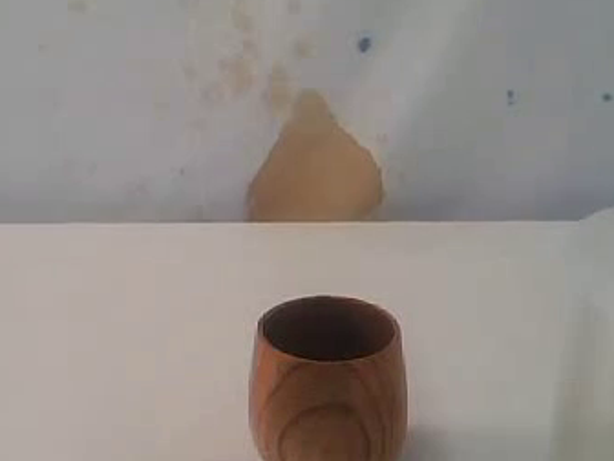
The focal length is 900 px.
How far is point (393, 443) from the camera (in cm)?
42.1
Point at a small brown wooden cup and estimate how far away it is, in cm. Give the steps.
Location: (328, 386)
Edge pixels: (251, 396), (406, 396)
Span in pixels = 406 - 251 = 155 px
Actual span ≈ 7.2 cm
Distance from the camera = focal length × actual span / span in pixels = 900 × 7.2 / 155 = 41.8 cm
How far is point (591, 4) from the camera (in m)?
0.685
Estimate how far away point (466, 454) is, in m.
0.454
